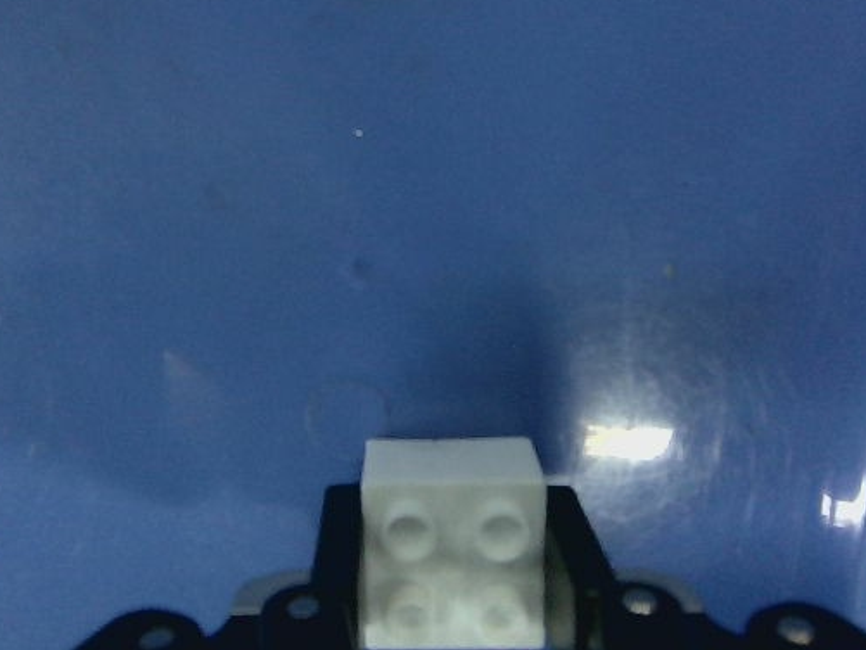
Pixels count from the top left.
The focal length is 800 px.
Q: With depth held fixed, what translation aligns the gripper with the white block near (453, 505)?
A: Left 2 mm; up 13 mm
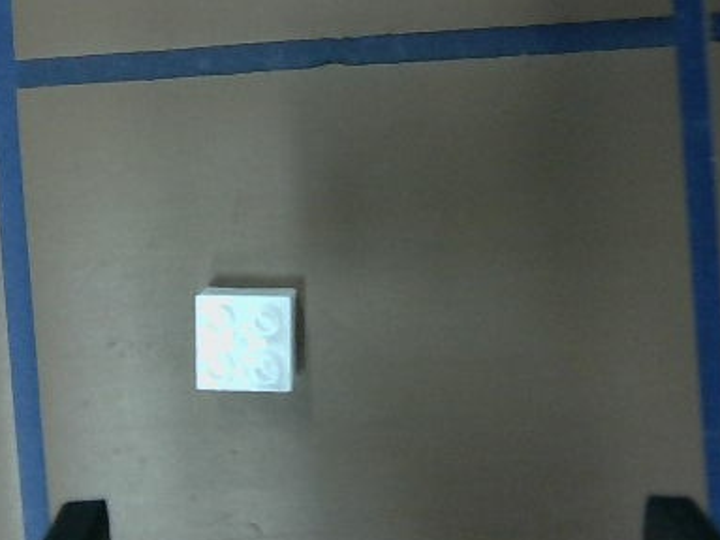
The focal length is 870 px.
Q: With depth held fixed, what translation aligns the gripper with the white block near (243, 324)?
A: Left 37 mm; up 0 mm
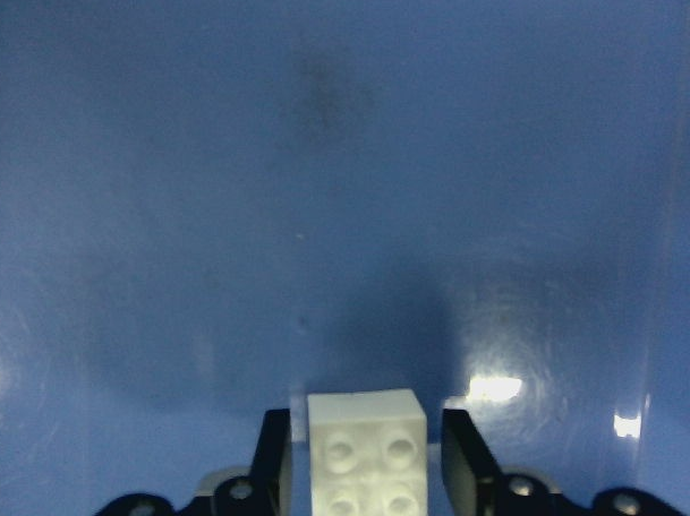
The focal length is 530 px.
Q: With depth held fixed, what translation aligns the gripper with the block near (366, 433)?
A: Left 2 mm; up 6 mm
